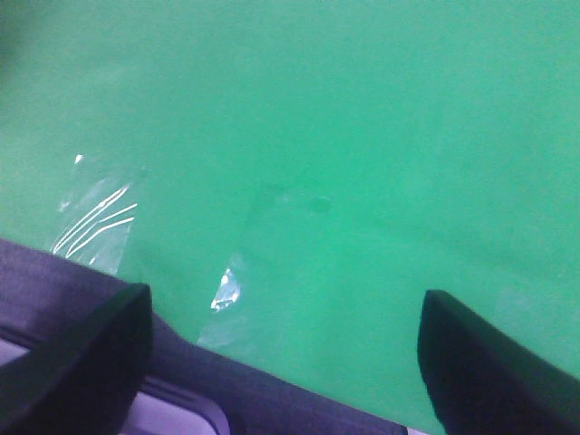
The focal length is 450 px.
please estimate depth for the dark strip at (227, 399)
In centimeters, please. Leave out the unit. 32.6
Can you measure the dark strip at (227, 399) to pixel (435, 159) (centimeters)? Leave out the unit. 23.4
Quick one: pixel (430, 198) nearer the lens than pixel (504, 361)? Nope
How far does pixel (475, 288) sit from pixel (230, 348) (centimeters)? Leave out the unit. 18.0
